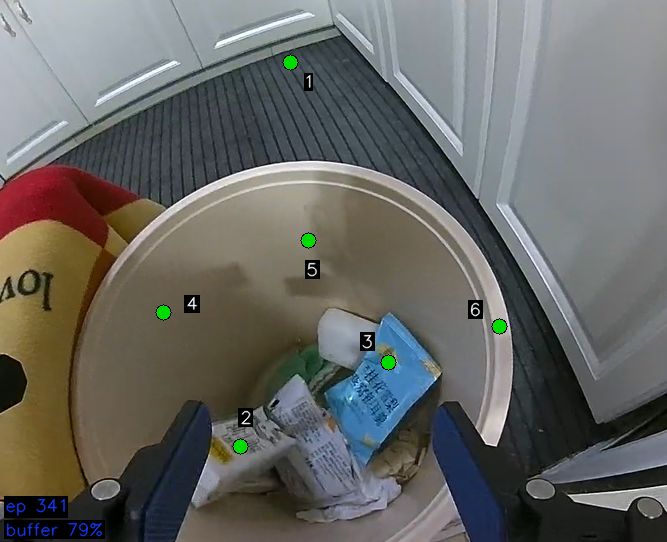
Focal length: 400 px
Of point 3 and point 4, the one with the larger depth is point 3.
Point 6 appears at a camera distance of 19 cm.
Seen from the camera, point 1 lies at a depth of 120 cm.
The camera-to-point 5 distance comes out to 32 cm.
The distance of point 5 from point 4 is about 13 cm.
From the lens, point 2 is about 27 cm away.
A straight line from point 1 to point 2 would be 125 cm long.
